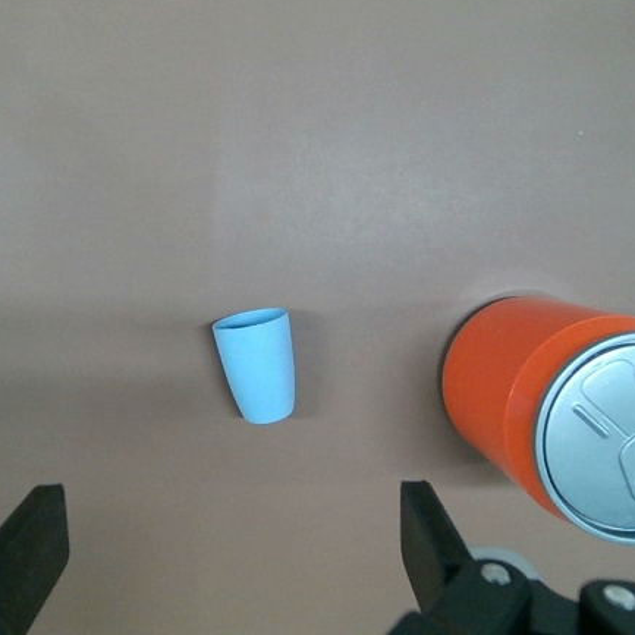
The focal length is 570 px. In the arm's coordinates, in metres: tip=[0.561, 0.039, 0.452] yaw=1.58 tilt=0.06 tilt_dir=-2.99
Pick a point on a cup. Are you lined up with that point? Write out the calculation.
Cup: pixel (254, 338)
Going straight down, the gripper lands at: (260, 323)
Offset right in the image ≈ -0.007 m
Offset up in the image ≈ -0.015 m
Image right, in the arm's axes = (cos(yaw), sin(yaw)) = (cos(1.58), sin(1.58)) = (-0.009, 1.000)
Image up, in the arm's axes = (-sin(yaw), cos(yaw)) = (-1.000, -0.009)
Move = offset right × image right + offset up × image up = -0.007 × (-0.009, 1.000) + (-0.015) × (-1.000, -0.009) = (0.015, -0.007) m
Goal = tip + move = (0.561, 0.039) + (0.015, -0.007) = (0.576, 0.032) m
Length of the move = √(0.015² + (-0.007)²) = 0.017 m
Lined up (within 0.02 m)? 0.017 < 0.02, so yes
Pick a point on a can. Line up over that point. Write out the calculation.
Can: pixel (602, 411)
Going straight down, the gripper lands at: (260, 323)
Offset right in the image ≈ 0.258 m
Offset up in the image ≈ -0.055 m
Image right, in the arm's axes = (cos(yaw), sin(yaw)) = (cos(1.58), sin(1.58)) = (-0.009, 1.000)
Image up, in the arm's axes = (-sin(yaw), cos(yaw)) = (-1.000, -0.009)
Move = offset right × image right + offset up × image up = 0.258 × (-0.009, 1.000) + (-0.055) × (-1.000, -0.009) = (0.053, 0.258) m
Goal = tip + move = (0.561, 0.039) + (0.053, 0.258) = (0.614, 0.297) m
Length of the move = √(0.053² + 0.258²) = 0.263 m
Lined up before the move (within 0.02 m)? 0.263 ≥ 0.02, so no
